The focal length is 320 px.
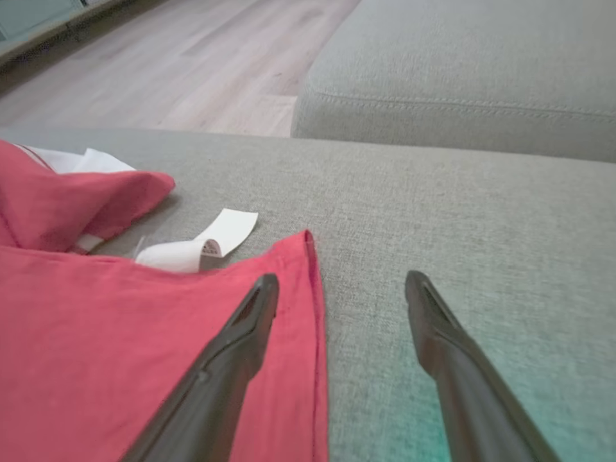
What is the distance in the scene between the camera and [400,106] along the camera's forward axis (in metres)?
0.34

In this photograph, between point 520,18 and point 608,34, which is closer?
point 608,34

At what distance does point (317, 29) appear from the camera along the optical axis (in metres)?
1.49

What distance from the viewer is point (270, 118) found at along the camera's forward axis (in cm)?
103.5

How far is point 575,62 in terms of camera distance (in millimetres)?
283

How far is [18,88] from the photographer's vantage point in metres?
1.71

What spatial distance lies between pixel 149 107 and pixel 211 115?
1.002ft

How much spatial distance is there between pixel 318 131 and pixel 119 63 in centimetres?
172.1

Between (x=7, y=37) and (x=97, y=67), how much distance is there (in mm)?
386

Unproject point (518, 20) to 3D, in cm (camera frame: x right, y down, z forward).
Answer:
(22.8, -22.9, 33.4)

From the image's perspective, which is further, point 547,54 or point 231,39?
point 231,39

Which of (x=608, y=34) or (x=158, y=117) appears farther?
(x=158, y=117)

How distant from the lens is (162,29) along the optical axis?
193.4 cm

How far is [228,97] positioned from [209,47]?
570 mm

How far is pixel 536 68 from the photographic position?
0.29 metres

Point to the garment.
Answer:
(86,321)

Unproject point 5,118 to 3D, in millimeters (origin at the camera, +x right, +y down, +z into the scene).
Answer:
(-1305, -486, 1464)

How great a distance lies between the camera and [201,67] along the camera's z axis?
1.42m
